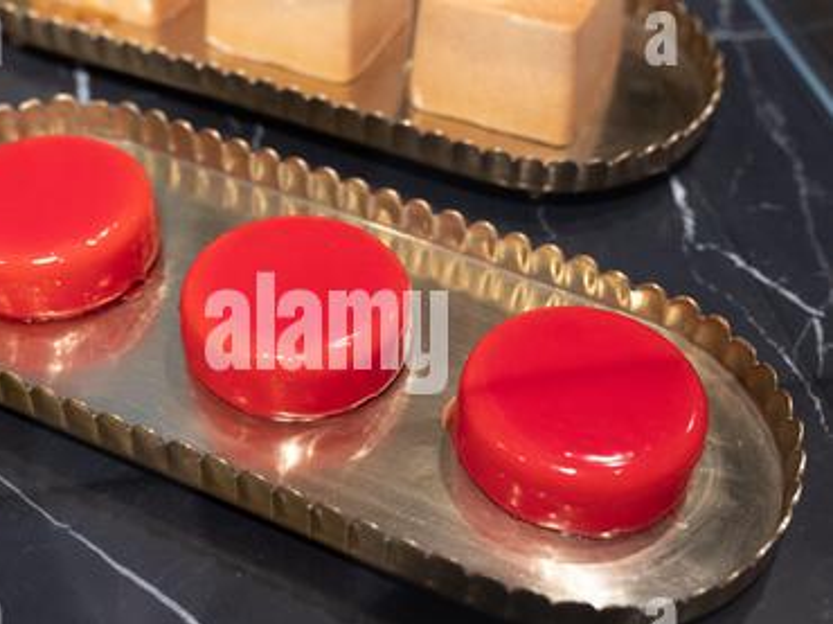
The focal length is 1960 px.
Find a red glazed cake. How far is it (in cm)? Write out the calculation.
Position in the image: (579, 420)
Endpoints: (458, 393), (701, 451)
Size in the image = √((701 − 458)² + (451 − 393)²) = 250 px
Actual size ≈ 7.3 cm
Distance = focal length × actual size ÷ size in the image = 1960 × 7.3 ÷ 250 = 57.2 cm
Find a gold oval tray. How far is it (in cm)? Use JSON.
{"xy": [363, 449], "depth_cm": 59.6}
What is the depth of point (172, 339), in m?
0.630
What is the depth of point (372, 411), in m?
0.607
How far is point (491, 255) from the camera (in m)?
0.645
